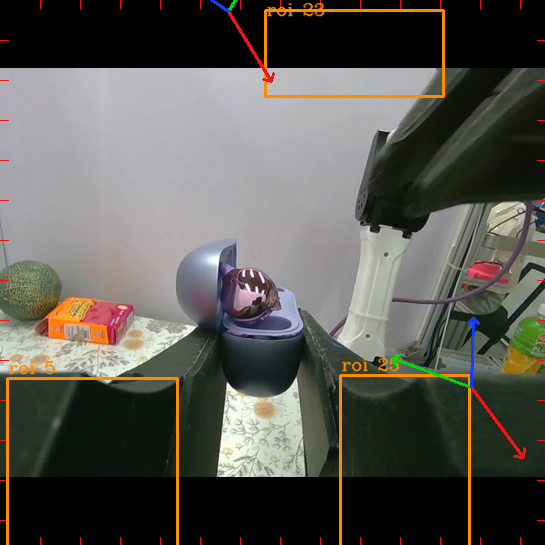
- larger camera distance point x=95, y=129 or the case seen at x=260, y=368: point x=95, y=129
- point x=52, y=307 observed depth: 69.9 cm
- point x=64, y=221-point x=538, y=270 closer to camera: point x=64, y=221
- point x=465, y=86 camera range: 11.4 cm
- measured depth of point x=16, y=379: 3.4 cm
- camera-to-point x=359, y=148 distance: 68.1 cm
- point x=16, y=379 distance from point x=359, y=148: 73.4 cm
